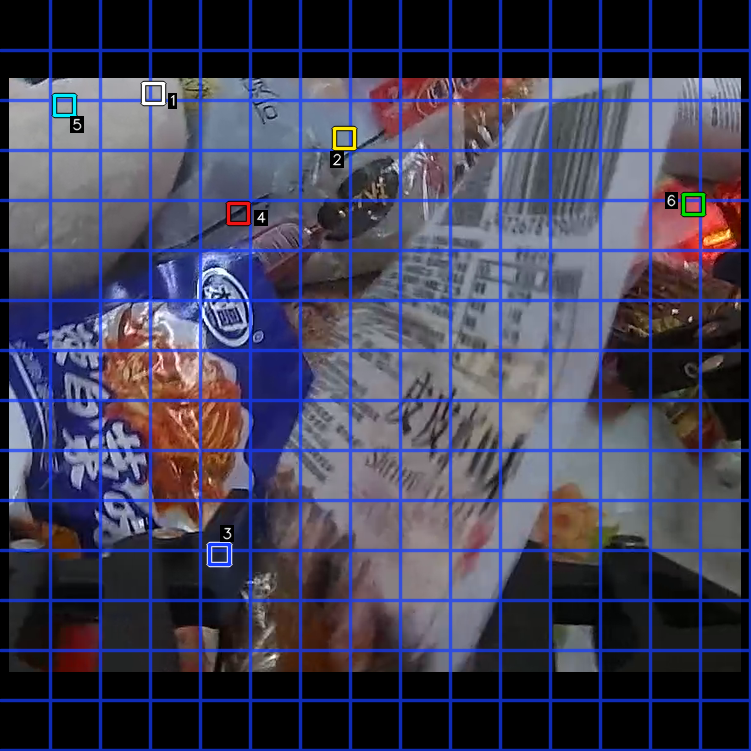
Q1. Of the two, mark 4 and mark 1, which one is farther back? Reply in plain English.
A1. My answer is mark 4.

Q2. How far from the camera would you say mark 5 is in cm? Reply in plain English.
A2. Looks like 18.5 cm.

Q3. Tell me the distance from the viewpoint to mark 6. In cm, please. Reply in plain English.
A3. Somewhere near 25.5 cm.

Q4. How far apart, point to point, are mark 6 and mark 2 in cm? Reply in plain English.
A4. approx 16.5 cm

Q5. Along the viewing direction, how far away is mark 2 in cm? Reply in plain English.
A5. About 28.1 cm.

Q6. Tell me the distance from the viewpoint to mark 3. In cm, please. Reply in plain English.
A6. Approximately 10.0 cm.

